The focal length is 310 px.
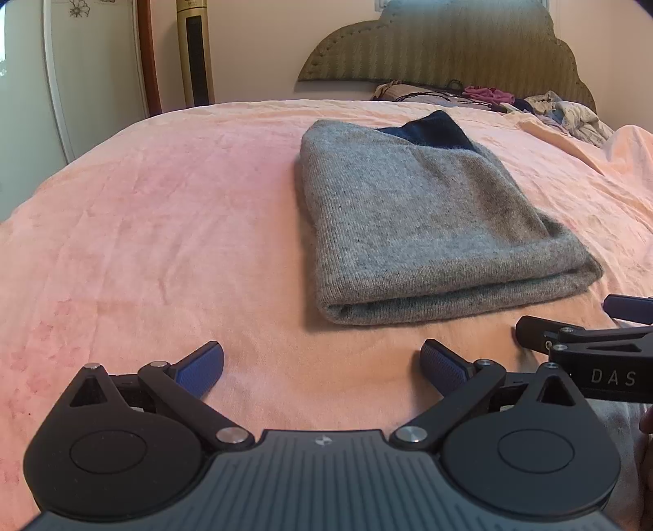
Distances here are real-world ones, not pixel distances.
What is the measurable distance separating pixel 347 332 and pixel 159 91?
5.222 ft

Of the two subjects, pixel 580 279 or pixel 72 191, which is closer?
pixel 580 279

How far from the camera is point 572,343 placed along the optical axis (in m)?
0.10

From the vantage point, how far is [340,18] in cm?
105.1

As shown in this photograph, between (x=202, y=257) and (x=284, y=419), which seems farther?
(x=202, y=257)

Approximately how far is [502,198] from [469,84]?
1.55 metres

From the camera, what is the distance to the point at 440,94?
1046mm

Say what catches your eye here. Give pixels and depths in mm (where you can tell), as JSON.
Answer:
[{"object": "green headboard", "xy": [449, 45], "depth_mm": 1115}, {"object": "pink bedspread", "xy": [163, 229], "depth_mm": 243}, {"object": "white door", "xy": [90, 74]}, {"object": "tall gold tower fan", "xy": [196, 53], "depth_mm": 927}, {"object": "grey knit garment", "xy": [425, 221], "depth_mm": 201}]

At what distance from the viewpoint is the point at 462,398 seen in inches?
2.92

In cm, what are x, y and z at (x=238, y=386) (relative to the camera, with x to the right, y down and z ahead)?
(-4.1, 5.6, 14.3)

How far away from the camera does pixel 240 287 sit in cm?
19.2

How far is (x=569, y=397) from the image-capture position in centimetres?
6.5

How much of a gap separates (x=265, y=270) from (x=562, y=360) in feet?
0.59

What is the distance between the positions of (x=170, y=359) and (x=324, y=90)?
146.8cm

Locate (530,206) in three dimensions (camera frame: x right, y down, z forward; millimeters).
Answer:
(162, -52, 194)

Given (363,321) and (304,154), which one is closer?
(363,321)

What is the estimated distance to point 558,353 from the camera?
3.75 inches

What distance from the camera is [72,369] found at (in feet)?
0.44
